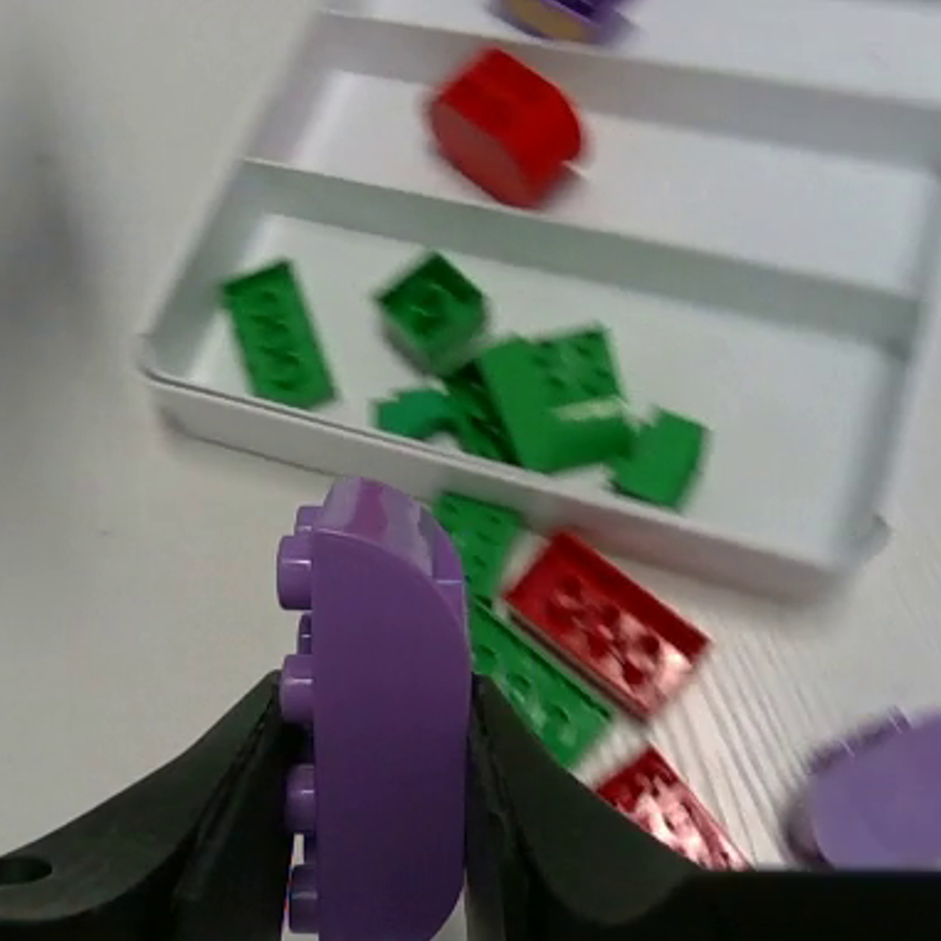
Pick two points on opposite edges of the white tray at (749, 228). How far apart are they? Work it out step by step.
True size ~ 26.4 cm
Edges: (249, 143), (928, 296)
Apparent size = sqrt((928 - 249)**2 + (296 - 143)**2) = 696 px
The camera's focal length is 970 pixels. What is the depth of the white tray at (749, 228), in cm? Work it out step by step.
Distance from the camera = focal length * true size / apparent size = 970 * 26.4 / 696 = 36.8 cm
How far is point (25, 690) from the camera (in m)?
0.368
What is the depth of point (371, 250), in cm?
39.9
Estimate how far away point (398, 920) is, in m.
0.128
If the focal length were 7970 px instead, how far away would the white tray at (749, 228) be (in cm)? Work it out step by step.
Distance from the camera = focal length * true size / apparent size = 7970 * 26.4 / 696 = 302.3 cm
